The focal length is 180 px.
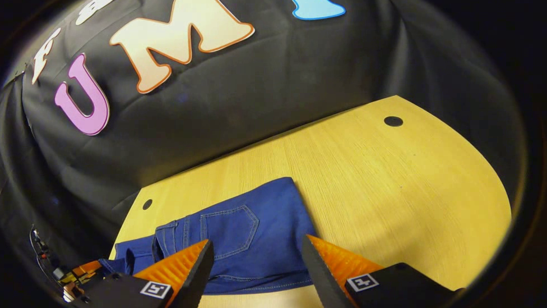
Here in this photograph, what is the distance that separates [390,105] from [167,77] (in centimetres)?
69.3

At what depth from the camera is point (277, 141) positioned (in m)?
0.555

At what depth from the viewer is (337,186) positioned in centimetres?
34.3

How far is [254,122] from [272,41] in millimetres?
276

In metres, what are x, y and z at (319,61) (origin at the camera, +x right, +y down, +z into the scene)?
(0.137, -0.298, 0.436)

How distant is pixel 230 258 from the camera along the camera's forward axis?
0.245 m

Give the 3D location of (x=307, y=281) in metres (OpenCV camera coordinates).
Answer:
(0.058, 0.212, 0.200)

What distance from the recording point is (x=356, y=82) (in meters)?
0.493

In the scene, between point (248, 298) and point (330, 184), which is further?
point (330, 184)

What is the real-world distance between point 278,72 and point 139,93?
400mm

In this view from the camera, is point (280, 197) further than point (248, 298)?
Yes

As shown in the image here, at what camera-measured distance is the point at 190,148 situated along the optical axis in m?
0.542

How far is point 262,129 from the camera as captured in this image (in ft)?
1.808

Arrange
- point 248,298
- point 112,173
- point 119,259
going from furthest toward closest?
point 112,173 > point 119,259 > point 248,298

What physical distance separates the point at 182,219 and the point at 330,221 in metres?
0.318

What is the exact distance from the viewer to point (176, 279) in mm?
68

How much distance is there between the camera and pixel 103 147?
0.428 m

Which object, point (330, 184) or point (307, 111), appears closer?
point (330, 184)

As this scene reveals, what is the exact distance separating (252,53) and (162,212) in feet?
1.949

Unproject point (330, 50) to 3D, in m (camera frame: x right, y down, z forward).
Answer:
(0.171, -0.336, 0.417)

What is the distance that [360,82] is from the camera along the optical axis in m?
0.497

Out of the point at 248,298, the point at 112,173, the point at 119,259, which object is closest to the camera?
the point at 248,298

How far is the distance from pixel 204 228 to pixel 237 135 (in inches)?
13.08
